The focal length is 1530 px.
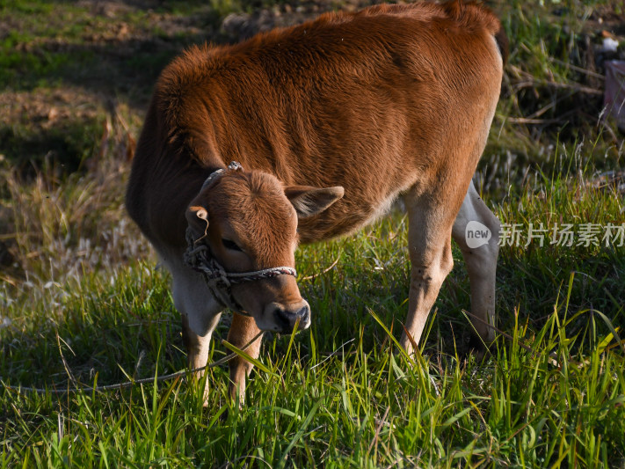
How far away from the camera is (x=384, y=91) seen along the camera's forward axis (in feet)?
24.1

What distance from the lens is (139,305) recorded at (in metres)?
9.13

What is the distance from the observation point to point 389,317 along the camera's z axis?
8189 millimetres

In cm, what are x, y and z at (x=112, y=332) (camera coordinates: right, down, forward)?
(-116, 57, 886)

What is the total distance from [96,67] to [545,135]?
5.80 meters

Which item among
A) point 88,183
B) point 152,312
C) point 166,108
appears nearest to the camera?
point 166,108

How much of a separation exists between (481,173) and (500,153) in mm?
427

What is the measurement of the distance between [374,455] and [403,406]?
38.0 inches

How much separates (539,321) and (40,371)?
2.73 m

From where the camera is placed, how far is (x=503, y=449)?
5.30 m

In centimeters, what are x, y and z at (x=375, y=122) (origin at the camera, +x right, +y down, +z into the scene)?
(30, -53, 727)

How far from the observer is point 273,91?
702 cm

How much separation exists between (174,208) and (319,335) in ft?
5.86

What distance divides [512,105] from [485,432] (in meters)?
9.11

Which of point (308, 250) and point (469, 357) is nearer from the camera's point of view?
point (469, 357)

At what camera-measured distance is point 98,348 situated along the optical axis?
342 inches

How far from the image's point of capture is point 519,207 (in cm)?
937

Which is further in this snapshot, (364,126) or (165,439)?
(364,126)

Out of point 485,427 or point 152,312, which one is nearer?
point 485,427

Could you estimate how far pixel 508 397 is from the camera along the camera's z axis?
560cm

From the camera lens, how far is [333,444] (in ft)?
17.2

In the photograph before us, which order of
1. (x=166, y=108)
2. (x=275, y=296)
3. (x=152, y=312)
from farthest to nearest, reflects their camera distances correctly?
(x=152, y=312) > (x=166, y=108) > (x=275, y=296)

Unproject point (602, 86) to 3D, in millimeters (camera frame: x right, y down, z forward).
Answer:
(2604, -1326, 13733)
